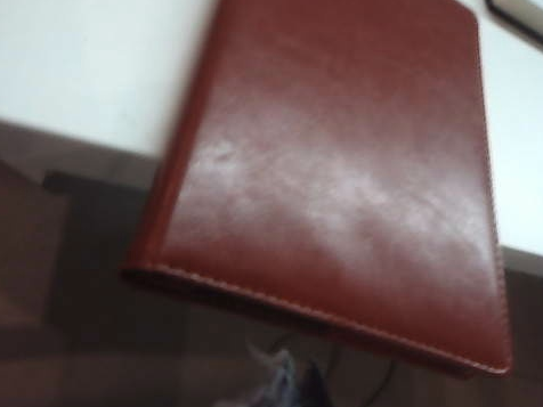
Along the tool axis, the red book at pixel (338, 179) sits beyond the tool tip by 100 millimetres.
